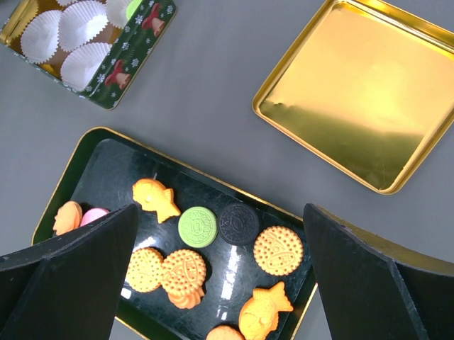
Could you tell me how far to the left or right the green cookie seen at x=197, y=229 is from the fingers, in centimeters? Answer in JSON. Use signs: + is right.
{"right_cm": -2.8}
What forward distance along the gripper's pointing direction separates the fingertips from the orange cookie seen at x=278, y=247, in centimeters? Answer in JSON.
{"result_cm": 4.1}
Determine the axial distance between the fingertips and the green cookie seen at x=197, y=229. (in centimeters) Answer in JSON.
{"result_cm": 6.6}
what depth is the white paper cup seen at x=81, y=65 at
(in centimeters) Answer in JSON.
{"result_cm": 34.7}
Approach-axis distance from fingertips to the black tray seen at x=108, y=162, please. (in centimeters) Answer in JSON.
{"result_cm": 15.5}
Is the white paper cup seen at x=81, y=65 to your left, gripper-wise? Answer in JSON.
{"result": true}
